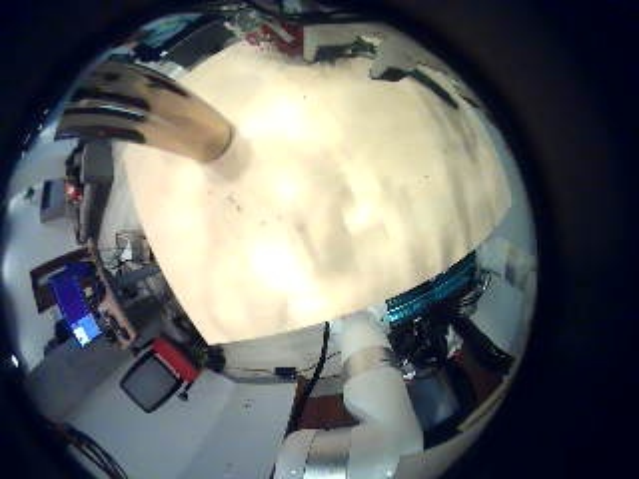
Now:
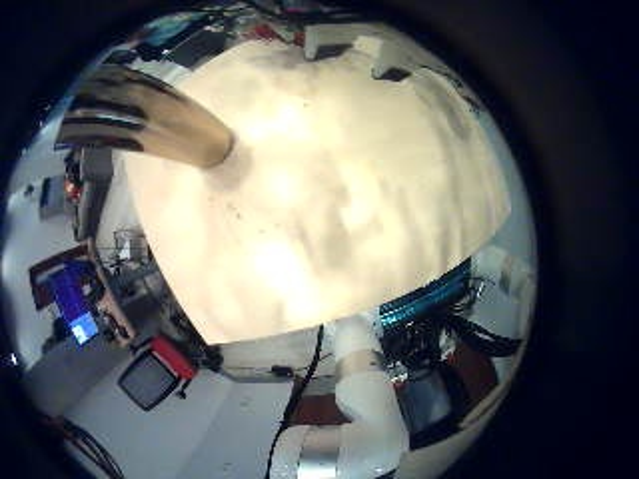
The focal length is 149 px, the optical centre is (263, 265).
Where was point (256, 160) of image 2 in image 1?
[256, 153]
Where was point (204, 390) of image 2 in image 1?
[207, 391]
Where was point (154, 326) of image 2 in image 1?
[156, 327]
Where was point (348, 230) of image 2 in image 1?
[350, 225]
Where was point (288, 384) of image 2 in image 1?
[292, 385]
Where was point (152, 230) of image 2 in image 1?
[152, 230]
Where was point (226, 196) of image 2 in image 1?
[227, 189]
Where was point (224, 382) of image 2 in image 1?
[227, 383]
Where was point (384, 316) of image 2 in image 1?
[390, 312]
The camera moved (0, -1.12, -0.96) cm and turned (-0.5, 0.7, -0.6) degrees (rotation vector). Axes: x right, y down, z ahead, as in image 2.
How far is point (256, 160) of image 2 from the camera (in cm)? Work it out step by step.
Same point in image 1: (256, 153)
Lens distortion: too large to triangulate
Estimated depth ≈ 23.1 cm
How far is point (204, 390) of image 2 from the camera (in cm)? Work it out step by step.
Same point in image 1: (207, 391)
Lens distortion: too large to triangulate
Estimated depth ≈ 131.0 cm
